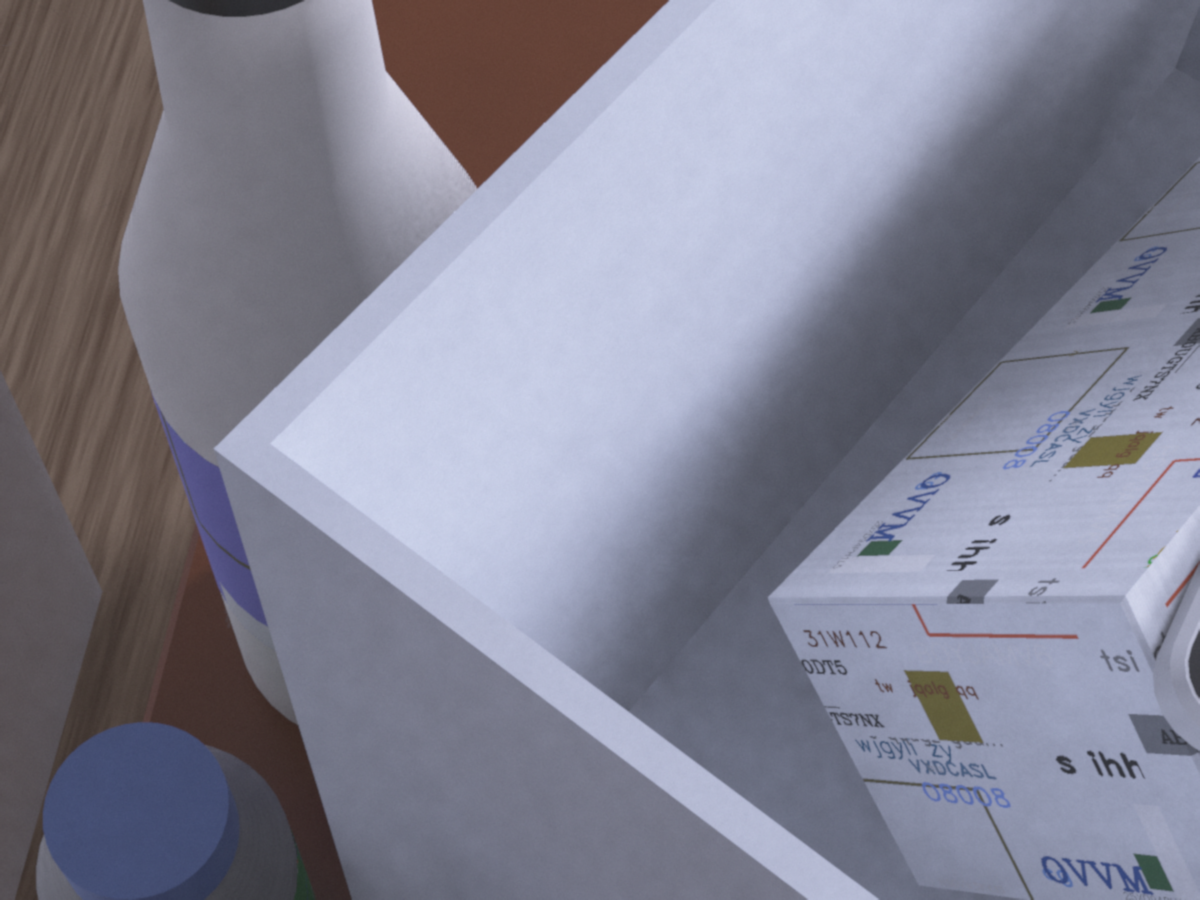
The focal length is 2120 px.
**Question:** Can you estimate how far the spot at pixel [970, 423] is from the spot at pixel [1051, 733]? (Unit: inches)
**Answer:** ~2.8 inches

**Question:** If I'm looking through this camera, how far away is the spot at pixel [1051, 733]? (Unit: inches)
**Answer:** ~12.9 inches

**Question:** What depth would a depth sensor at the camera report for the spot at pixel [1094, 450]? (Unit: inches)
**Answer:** ~13.7 inches

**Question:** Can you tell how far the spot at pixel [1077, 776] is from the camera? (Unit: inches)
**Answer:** ~13.0 inches

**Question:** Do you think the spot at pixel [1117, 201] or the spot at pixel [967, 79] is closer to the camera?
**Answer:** the spot at pixel [967, 79]

